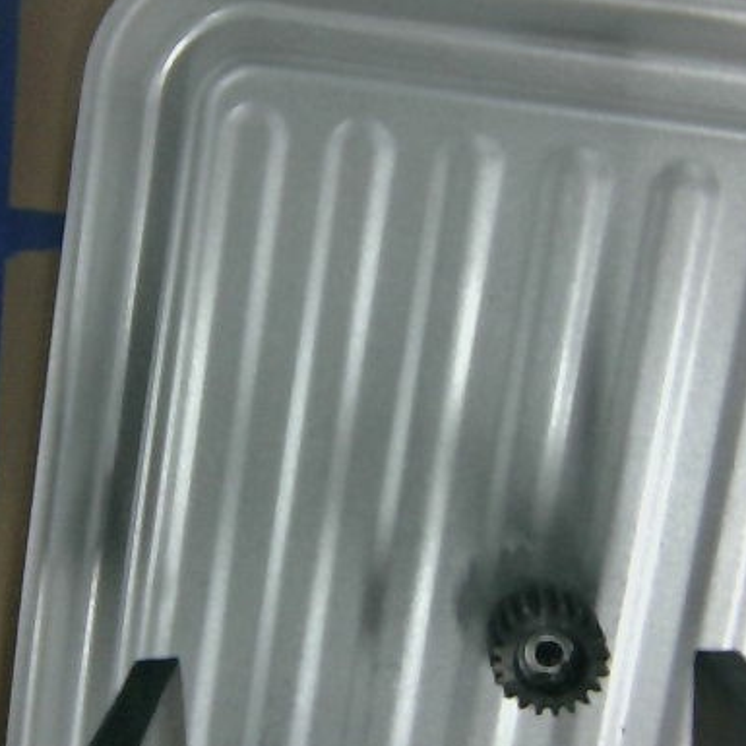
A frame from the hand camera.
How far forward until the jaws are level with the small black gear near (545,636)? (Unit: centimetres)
About 0.9 centimetres along the axis.
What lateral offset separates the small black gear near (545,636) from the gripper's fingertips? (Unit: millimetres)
It's 22 millimetres right.
